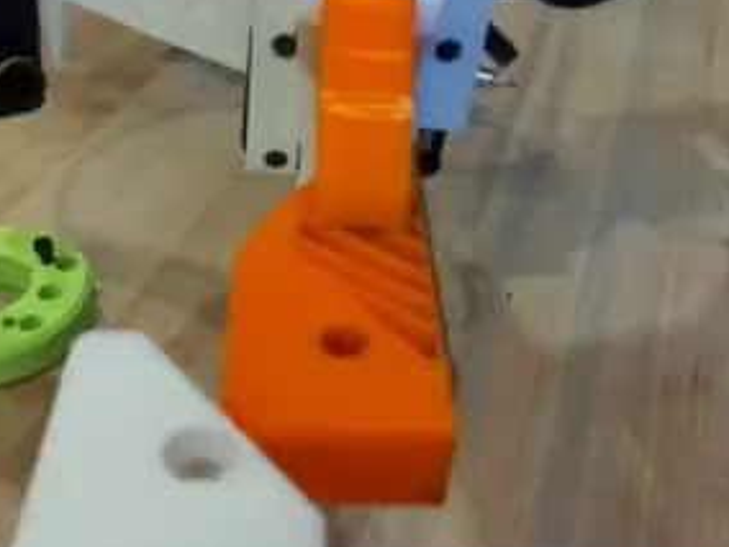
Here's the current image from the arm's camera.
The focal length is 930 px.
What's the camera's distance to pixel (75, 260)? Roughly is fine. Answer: 41 centimeters
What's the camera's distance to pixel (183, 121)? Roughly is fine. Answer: 54 centimeters
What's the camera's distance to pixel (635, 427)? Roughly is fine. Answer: 38 centimeters
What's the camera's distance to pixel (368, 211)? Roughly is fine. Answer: 19 centimeters
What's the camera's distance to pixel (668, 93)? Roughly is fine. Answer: 59 centimeters
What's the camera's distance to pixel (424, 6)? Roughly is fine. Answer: 21 centimeters
